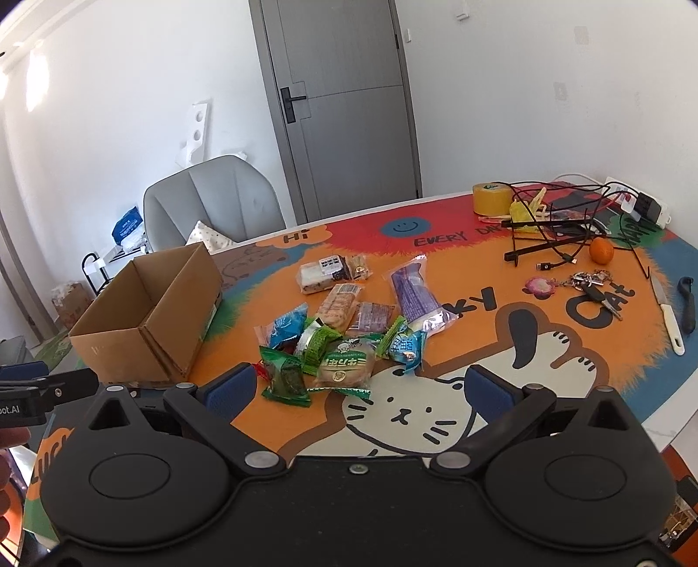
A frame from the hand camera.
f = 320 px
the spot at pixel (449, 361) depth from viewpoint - 31.5 cm.
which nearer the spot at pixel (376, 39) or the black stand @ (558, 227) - The black stand @ (558, 227).
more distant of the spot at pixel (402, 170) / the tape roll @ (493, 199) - The spot at pixel (402, 170).
